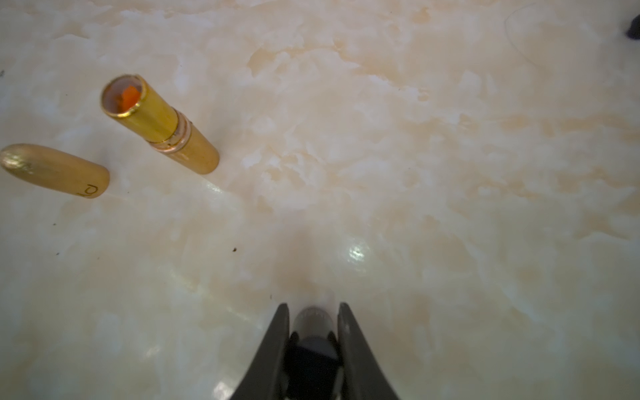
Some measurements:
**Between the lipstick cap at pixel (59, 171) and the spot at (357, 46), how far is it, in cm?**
17.8

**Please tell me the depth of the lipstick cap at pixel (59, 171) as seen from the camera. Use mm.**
109

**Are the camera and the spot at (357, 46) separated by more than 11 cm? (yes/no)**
yes

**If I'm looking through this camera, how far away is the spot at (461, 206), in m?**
0.124

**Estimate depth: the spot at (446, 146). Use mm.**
132

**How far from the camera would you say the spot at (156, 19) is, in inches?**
6.2

